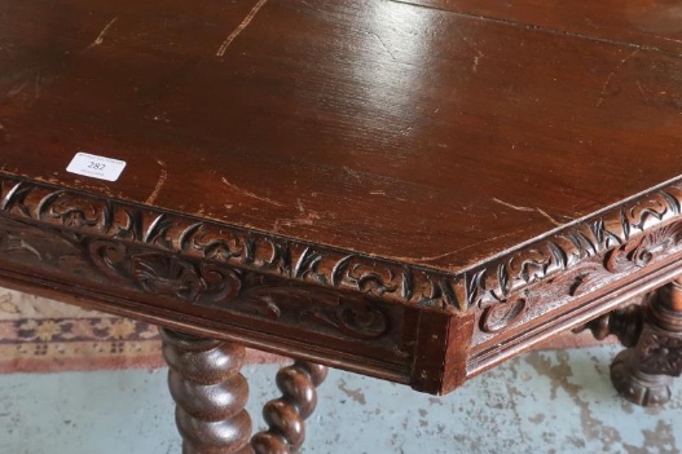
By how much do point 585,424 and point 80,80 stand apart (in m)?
1.02

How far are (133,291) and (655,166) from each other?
472mm

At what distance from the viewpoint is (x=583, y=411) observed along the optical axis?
160 cm

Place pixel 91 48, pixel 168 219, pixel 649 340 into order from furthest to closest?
1. pixel 649 340
2. pixel 91 48
3. pixel 168 219

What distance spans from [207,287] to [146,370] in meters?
0.81

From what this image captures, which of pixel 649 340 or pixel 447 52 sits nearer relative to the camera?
pixel 447 52

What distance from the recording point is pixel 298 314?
88 centimetres

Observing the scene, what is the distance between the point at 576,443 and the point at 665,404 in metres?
0.17

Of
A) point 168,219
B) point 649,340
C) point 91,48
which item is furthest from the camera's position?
point 649,340

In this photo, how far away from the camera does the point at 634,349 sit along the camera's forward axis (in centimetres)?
156

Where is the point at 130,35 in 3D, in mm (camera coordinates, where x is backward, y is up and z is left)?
(-958, 182, 200)

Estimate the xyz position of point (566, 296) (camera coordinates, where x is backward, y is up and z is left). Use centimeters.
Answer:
(-91, -6, -21)

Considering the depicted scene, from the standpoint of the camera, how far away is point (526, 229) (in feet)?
2.60

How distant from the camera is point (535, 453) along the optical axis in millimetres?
1542

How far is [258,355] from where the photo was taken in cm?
169

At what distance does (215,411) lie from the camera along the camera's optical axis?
109cm

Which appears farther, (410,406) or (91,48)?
(410,406)

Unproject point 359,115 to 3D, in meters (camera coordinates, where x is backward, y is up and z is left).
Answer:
(-0.88, 0.10, -0.02)

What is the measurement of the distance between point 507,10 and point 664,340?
71 centimetres

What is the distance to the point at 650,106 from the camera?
0.90m

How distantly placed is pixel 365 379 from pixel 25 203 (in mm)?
901

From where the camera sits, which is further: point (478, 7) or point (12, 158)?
point (478, 7)

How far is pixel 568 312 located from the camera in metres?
0.93
